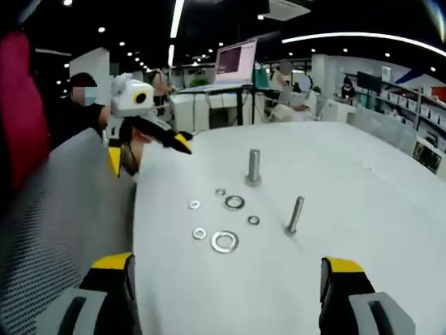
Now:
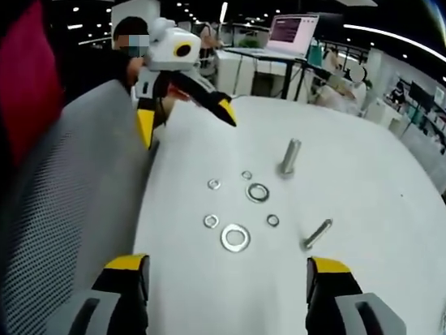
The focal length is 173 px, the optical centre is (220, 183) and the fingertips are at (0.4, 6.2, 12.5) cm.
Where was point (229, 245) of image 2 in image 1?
[220, 248]
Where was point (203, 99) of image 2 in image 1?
[162, 137]
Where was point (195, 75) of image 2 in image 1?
[152, 118]
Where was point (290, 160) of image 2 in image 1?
[255, 169]
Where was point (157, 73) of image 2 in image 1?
[122, 119]
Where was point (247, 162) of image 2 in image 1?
[217, 181]
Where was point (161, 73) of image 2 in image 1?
[125, 119]
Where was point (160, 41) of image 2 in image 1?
[122, 92]
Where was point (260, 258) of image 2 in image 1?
[252, 253]
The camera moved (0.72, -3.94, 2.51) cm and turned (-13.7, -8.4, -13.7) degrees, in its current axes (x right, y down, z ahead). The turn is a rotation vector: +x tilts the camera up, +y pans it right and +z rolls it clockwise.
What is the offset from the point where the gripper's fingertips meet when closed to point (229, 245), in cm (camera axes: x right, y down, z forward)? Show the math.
In image 1: (220, 248)
Lens distortion: small
Without the rotation = (220, 248) rotated by (13.7, 8.4, 13.7) degrees = (235, 206)
Disparity in y = 206 − 245 = -39 px
Pixels from centre = 206 − 183 = 23 px
Depth = (focal length × move down − pixels from centre × move ahead) / disparity = (173 × (-3.94) − 23 × 2.51) / (-39) = (-681.62 − 57.73) / (-39) = -739.35 / (-39) = 19.0 cm
Right of the camera ≈ 1.0 cm
Down from the camera ≈ 7.1 cm
Offset = (right, down, depth) − fingertips = (1.0, 7.1, 19.0) − (0.4, 6.2, 12.5) = (0.6, 0.9, 6.5) cm
If I closed now, would that point be between the fingertips? no
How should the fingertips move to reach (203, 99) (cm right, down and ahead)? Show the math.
In image 1: (162, 137)
Lens distortion: too large to triangulate
Depth ≈ 25.0 cm
Right of the camera ≈ -2.8 cm
Down from the camera ≈ -13.4 cm
Offset = (right, down, depth) − fingertips = (-2.8, -13.4, 25.0) − (0.4, 6.2, 12.5) = (-3.2, -19.6, 12.5) cm
If I closed now, would that point be between the fingertips? no
